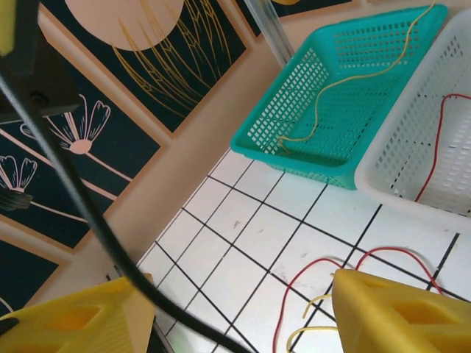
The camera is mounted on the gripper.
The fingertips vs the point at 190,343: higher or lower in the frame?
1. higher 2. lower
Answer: 1
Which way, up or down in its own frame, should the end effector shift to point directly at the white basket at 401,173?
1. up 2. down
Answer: 2
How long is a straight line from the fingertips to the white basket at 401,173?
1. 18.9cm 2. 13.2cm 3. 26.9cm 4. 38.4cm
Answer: 4
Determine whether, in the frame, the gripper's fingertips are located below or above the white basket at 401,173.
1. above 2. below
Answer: 2
